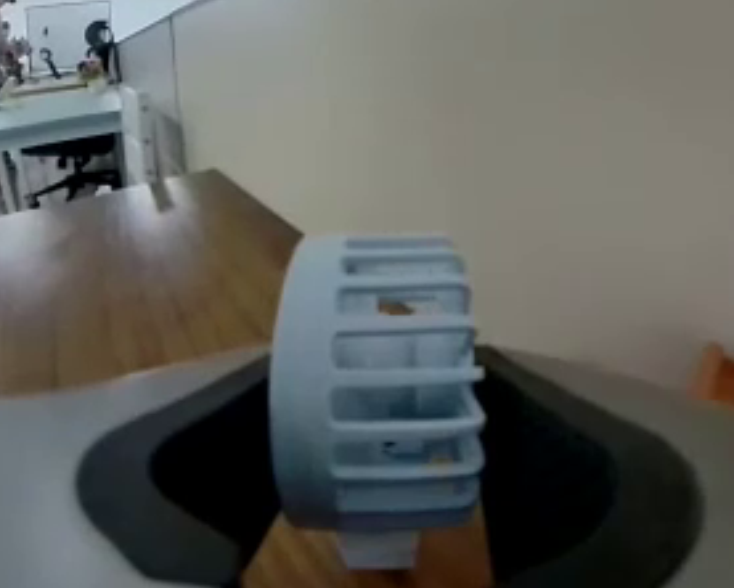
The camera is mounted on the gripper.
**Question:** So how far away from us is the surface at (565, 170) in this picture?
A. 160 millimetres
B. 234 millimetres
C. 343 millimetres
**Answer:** A

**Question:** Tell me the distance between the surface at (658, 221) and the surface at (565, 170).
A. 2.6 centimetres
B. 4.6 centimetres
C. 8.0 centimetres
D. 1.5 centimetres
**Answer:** B

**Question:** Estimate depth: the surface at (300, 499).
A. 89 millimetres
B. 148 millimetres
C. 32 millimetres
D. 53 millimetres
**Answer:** A

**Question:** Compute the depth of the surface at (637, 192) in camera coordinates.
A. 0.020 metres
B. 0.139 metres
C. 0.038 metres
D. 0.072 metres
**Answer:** B

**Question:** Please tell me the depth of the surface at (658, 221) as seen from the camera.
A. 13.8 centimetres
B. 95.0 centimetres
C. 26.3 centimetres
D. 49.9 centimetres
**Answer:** A

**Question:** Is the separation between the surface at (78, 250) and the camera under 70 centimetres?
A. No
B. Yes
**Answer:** B

